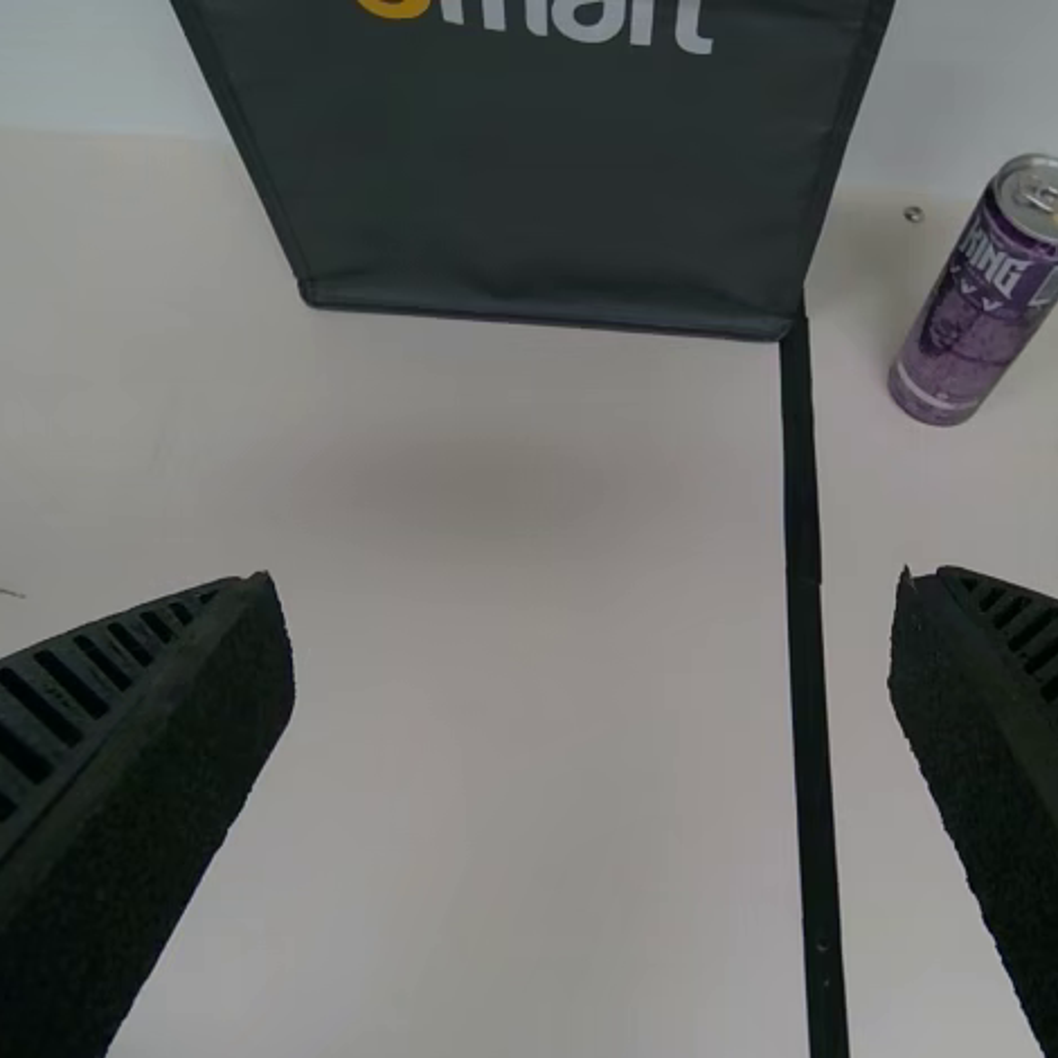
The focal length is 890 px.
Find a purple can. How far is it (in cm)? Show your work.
Location: (1041, 219)
Opposite edges: (948, 259), (1042, 321)
Apparent size = √((1042 − 948)² + (321 − 259)²) = 113 px
Physical size ≈ 5.4 cm
Depth = focal length × physical size / apparent size = 890 × 5.4 / 113 = 42.5 cm
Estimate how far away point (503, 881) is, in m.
0.40
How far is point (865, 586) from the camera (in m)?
0.48
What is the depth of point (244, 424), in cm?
49.1
